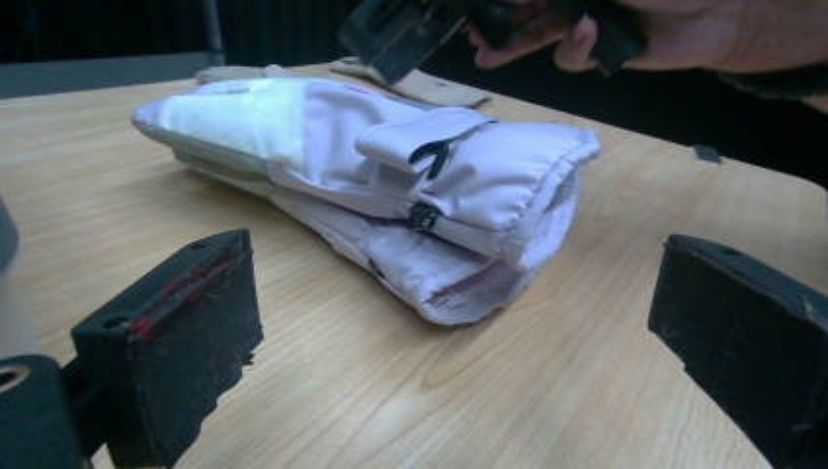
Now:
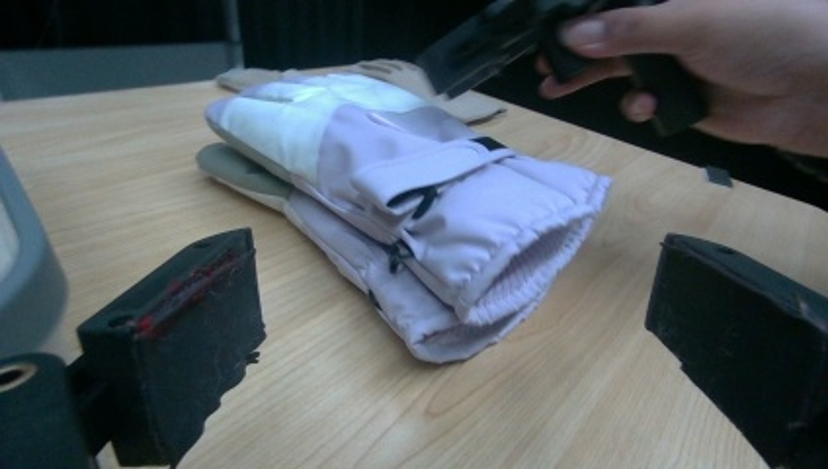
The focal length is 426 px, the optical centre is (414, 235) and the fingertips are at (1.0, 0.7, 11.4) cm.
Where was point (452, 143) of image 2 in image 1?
[440, 110]
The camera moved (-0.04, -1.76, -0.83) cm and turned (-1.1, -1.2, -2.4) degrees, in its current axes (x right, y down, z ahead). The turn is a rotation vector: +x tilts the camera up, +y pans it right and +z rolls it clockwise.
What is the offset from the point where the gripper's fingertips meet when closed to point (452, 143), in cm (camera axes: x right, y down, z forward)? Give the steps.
Match in image 1: (440, 110)
Lens distortion: small
With the camera's turn undone = (440, 110) rotated by (1.1, 1.2, 2.4) degrees = (455, 102)
Disparity in y = 102 - 143 = -41 px
Pixels from centre = 102 - 235 = -133 px
Depth = (focal length · move down - pixels from centre · move ahead) / disparity = (426 · (-1.76) - (-133) · (-0.83)) / (-41) = (-749.76 - 110.39) / (-41) = -860.15 / (-41) = 21.0 cm
Right of the camera = (x - centre x) · depth / focal length = (452 - 414) · 21.0 / 426 = 1.9 cm
Down from the camera = (y - centre y) · depth / focal length = (143 - 235) · 21.0 / 426 = -4.5 cm
Offset = (right, down, depth) - fingertips = (1.9, -4.5, 21.0) - (1.0, 0.7, 11.4) = (0.9, -5.2, 9.6) cm
Between the fingers? no
